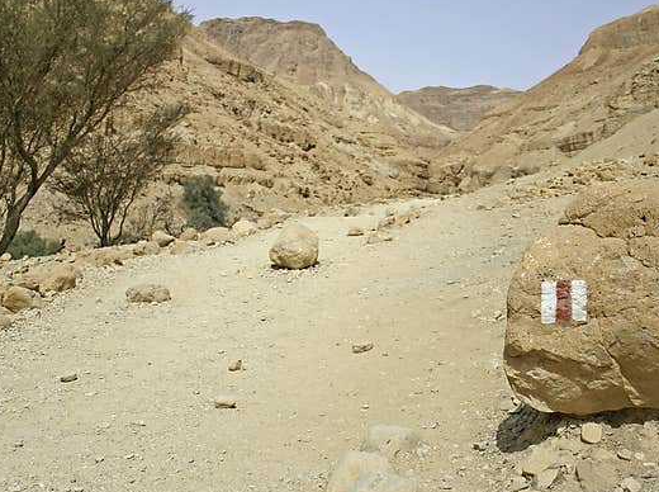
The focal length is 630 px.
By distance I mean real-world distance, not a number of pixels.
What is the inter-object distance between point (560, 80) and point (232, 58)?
30.3 metres

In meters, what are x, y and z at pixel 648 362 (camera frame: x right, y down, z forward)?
(1.74, 0.63, 3.40)

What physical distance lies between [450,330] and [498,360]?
3.21ft

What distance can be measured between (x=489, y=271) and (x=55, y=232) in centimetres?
1994

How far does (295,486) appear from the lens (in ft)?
13.7

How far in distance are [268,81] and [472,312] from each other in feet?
159

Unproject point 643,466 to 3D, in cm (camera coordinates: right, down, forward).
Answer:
(167, 117, 334)

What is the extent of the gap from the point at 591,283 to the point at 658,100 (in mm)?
31042

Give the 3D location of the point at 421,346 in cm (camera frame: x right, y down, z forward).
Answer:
(91, 98, 619)

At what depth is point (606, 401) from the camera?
3.59m

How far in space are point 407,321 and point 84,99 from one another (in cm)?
1141

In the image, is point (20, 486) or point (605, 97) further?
point (605, 97)

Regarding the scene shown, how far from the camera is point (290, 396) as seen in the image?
571 cm

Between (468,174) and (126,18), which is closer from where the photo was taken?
(126,18)

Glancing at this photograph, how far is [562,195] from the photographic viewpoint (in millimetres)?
10257

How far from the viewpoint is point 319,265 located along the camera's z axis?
31.7 feet

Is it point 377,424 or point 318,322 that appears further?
point 318,322

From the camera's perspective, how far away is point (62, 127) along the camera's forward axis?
15.3 metres

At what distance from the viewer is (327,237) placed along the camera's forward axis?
38.3 feet

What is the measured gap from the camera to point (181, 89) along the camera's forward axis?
40.9 meters

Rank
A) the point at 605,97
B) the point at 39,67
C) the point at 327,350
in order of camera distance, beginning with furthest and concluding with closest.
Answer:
1. the point at 605,97
2. the point at 39,67
3. the point at 327,350

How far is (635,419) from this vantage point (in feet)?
11.8

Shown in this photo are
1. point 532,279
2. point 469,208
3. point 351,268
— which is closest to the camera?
point 532,279
